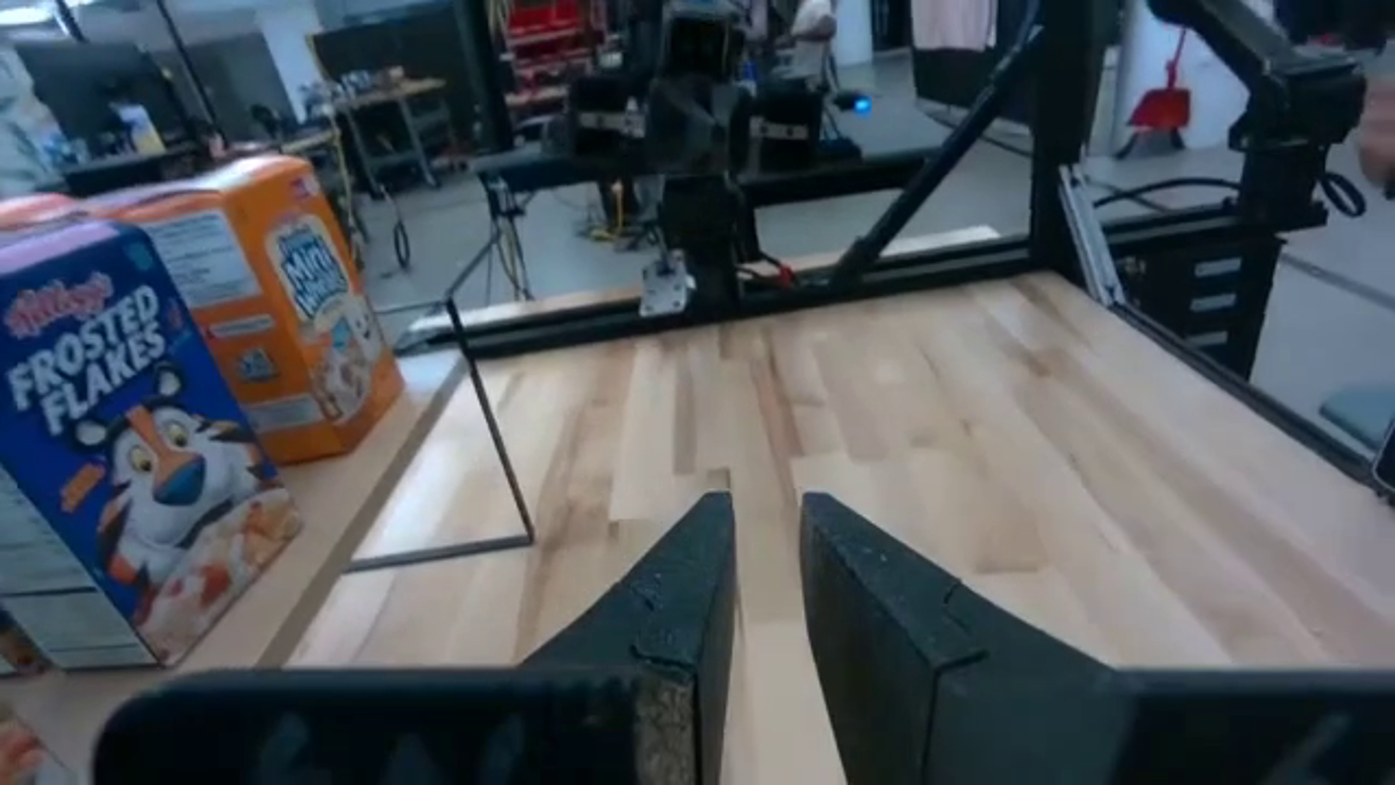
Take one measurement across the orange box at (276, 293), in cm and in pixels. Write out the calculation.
Real size ≈ 12.4 cm
Edges: (193, 180), (372, 422)
Size in the image = sqrt((372 - 193)^2 + (422 - 180)^2) = 301 px
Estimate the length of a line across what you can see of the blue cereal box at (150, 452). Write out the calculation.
Real size ≈ 13.0 cm
Edges: (150, 243), (150, 663)
Size in the image = 663 - 243 = 420 px
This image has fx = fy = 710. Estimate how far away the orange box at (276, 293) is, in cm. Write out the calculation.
Distance from the camera = focal length * real size / size in the image = 710 * 12.4 / 301 = 29.2 cm
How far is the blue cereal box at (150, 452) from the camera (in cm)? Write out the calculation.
Distance from the camera = focal length * real size / size in the image = 710 * 13.0 / 420 = 22.0 cm
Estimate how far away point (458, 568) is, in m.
0.475
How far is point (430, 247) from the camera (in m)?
4.337
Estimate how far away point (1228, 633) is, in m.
0.334
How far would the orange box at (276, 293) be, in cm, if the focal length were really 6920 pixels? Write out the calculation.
Distance from the camera = focal length * real size / size in the image = 6920 * 12.4 / 301 = 285.1 cm
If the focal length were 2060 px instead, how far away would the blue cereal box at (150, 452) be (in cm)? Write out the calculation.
Distance from the camera = focal length * real size / size in the image = 2060 * 13.0 / 420 = 63.8 cm
